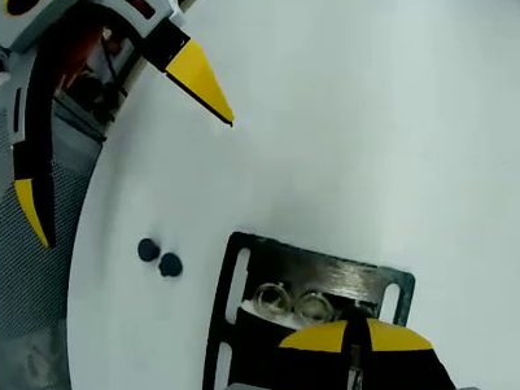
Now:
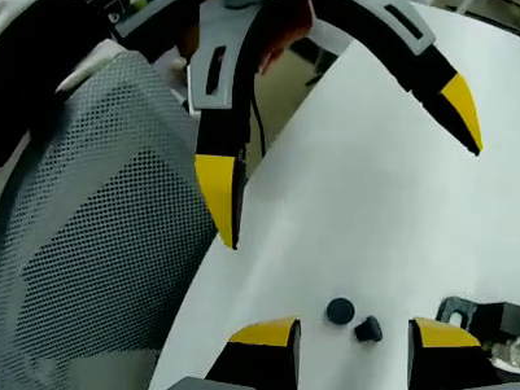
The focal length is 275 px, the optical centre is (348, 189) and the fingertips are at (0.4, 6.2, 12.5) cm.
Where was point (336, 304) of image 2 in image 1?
[144, 244]
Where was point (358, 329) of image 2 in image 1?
[161, 266]
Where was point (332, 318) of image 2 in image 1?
[142, 257]
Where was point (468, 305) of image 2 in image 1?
[253, 240]
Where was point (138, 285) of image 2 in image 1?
[40, 273]
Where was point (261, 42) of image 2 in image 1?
[54, 67]
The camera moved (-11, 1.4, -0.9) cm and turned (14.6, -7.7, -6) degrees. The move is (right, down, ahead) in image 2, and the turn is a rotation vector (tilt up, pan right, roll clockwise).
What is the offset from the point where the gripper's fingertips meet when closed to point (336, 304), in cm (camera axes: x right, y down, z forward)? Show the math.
In image 1: (144, 244)
Lens distortion: too large to triangulate
Estimated depth: about 16.5 cm
Right of the camera: about -0.7 cm
Down from the camera: about 7.4 cm
From the fingertips = (right, down, depth) - fingertips = (-0.7, 7.4, 16.5) - (0.4, 6.2, 12.5) = (-1.1, 1.2, 4.0) cm
Would closing now pinch that exact spot? no
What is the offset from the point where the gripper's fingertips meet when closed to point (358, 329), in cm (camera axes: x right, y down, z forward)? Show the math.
In image 1: (161, 266)
Lens distortion: too large to triangulate
Estimated depth: about 16.0 cm
Right of the camera: about 0.6 cm
Down from the camera: about 9.0 cm
From the fingertips = (right, down, depth) - fingertips = (0.6, 9.0, 16.0) - (0.4, 6.2, 12.5) = (0.2, 2.8, 3.5) cm
Would closing now pinch that exact spot? no
